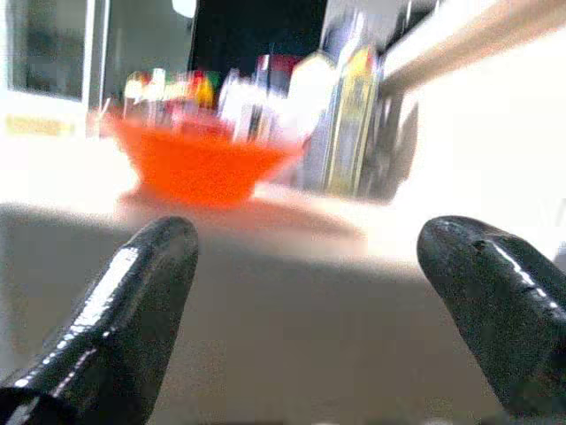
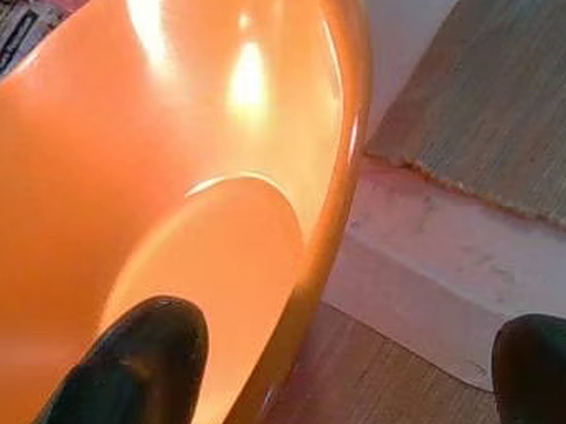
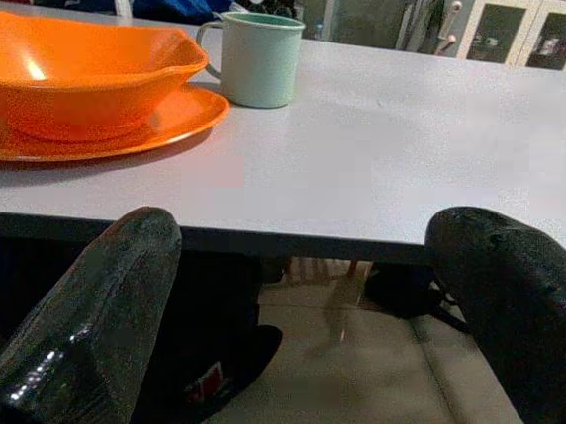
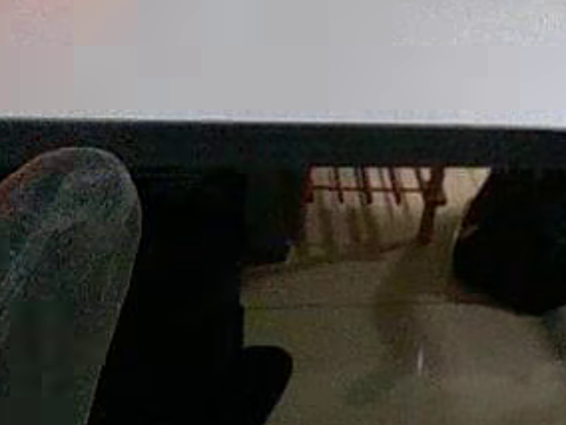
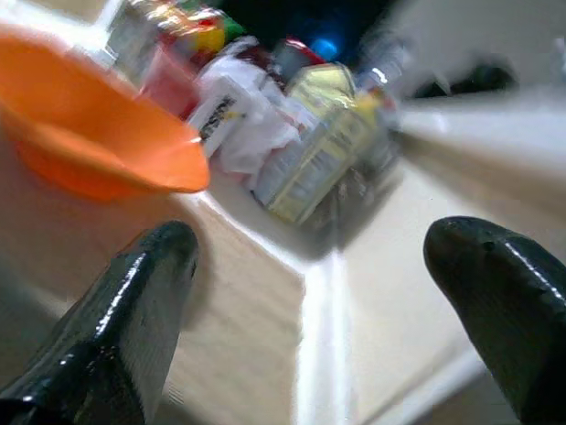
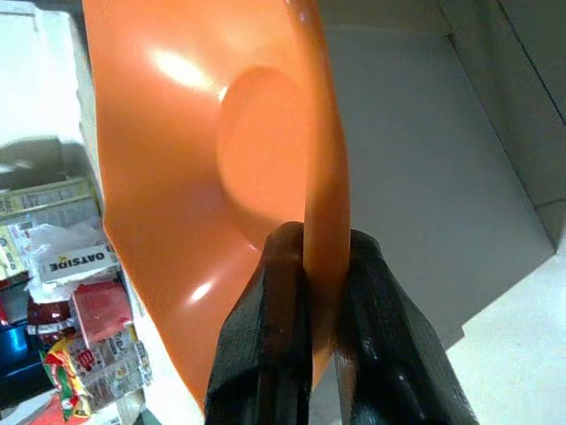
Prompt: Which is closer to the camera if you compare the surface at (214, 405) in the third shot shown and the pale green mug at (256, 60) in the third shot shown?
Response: pale green mug at (256, 60) in the third shot shown

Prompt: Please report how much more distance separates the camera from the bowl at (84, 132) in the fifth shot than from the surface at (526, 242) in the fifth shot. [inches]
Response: 10.5

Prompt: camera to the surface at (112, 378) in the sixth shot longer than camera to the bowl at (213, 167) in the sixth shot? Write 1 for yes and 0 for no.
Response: 1

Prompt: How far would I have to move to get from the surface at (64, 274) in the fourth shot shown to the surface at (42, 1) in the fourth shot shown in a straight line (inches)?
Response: 9.0

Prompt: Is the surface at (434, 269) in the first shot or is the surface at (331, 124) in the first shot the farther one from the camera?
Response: surface at (331, 124) in the first shot

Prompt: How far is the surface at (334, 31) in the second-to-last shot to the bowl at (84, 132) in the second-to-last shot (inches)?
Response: 25.3

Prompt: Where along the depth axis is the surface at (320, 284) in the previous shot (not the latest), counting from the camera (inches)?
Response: 16.2

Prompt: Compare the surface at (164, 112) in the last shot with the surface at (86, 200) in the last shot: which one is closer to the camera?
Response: surface at (164, 112) in the last shot

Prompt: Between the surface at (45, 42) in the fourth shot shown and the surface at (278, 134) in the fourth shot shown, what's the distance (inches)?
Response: 3.4

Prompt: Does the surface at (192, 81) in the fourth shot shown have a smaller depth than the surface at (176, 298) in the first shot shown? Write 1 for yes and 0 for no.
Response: 0

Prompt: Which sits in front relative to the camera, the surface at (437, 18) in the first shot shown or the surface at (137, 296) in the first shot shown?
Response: surface at (137, 296) in the first shot shown

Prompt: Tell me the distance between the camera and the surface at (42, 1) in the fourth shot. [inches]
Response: 11.2

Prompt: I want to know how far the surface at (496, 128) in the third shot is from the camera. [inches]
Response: 17.8

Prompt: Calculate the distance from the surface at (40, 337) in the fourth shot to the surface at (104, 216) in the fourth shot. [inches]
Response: 0.8

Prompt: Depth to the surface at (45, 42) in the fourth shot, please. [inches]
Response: 10.3

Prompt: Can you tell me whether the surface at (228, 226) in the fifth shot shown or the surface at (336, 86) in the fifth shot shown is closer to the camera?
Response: surface at (228, 226) in the fifth shot shown

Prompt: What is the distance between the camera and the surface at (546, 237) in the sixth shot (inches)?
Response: 30.5

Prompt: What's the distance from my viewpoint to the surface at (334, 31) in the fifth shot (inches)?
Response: 31.9

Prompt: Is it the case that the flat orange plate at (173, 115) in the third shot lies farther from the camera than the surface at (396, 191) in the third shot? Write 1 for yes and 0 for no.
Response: 1

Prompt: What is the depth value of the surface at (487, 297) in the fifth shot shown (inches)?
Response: 3.1

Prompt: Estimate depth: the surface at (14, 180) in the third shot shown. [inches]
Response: 9.3

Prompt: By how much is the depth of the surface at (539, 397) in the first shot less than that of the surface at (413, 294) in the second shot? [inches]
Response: 3.5

